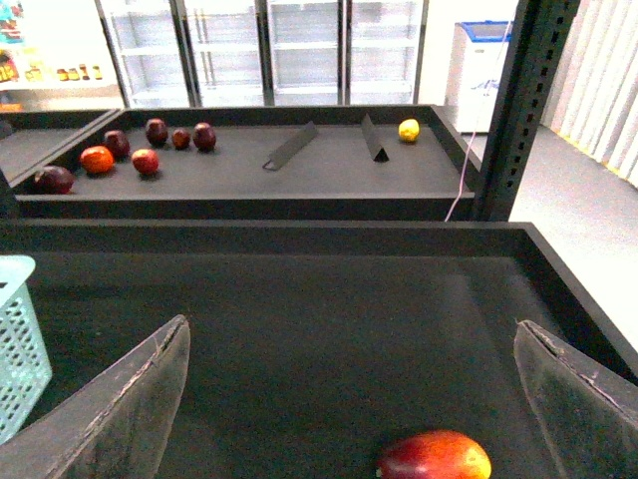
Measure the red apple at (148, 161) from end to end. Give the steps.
Actual size ≈ 6.6 cm
Endpoints: (133, 161), (159, 161)
Apparent size = 159 - 133 = 26 px
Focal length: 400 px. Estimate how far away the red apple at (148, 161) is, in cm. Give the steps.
Depth = focal length · actual size / apparent size = 400 · 6.6 / 26 = 101.5 cm
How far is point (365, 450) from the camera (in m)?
0.450
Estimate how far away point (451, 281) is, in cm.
70.8
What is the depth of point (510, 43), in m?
0.624
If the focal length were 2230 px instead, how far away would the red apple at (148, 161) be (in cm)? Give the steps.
Depth = focal length · actual size / apparent size = 2230 · 6.6 / 26 = 566.1 cm
